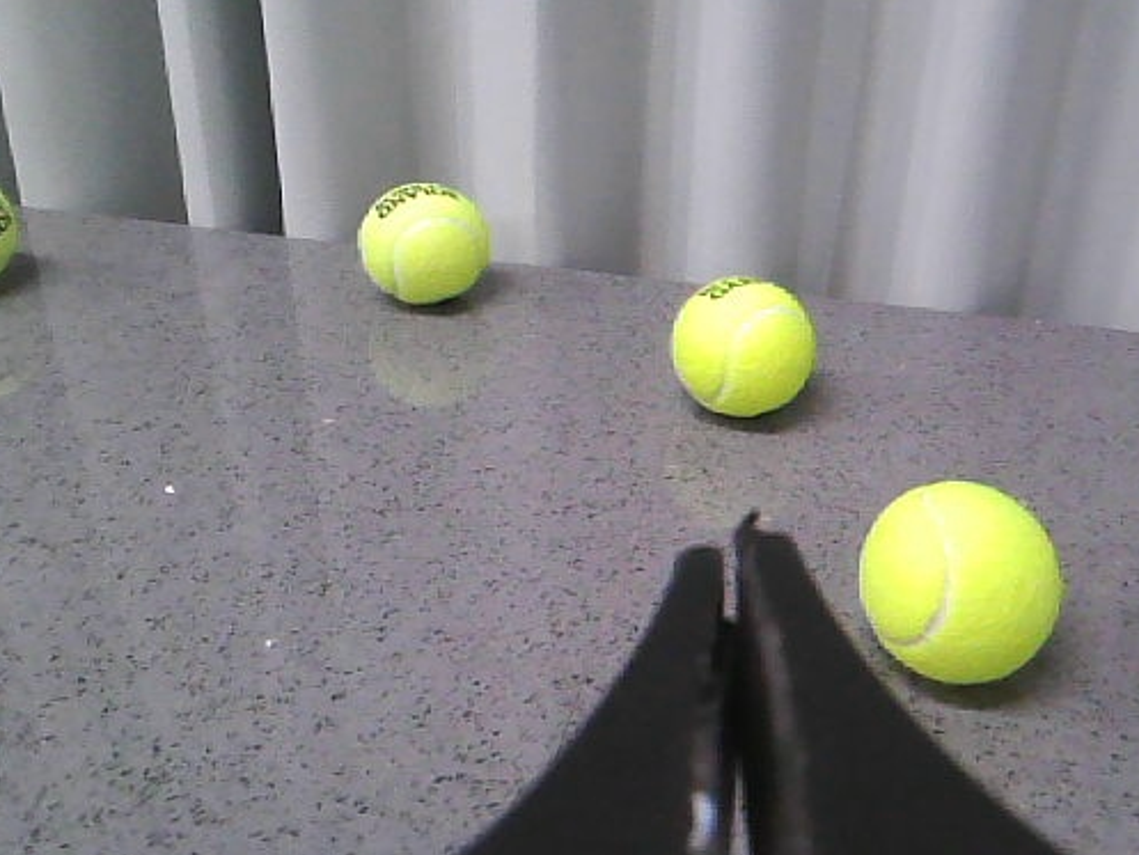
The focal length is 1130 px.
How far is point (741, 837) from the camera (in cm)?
9.5
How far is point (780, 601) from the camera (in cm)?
9.8
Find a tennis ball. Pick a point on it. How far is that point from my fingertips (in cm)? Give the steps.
Where the fingertips would meet: at (745, 624), depth ≈ 11.7 cm
Tennis ball: at (961, 569), depth ≈ 35.6 cm
Forward = object depth - fingertip depth = 35.6 - 11.7 = 23.9 cm
Right of the fingertips ≈ 7.4 cm
Down from the fingertips ≈ 4.8 cm
Distance = √(forward² + right² + down²) = √(23.9² + 7.4² + 4.8²) = 25.5 cm
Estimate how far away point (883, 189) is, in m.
0.670
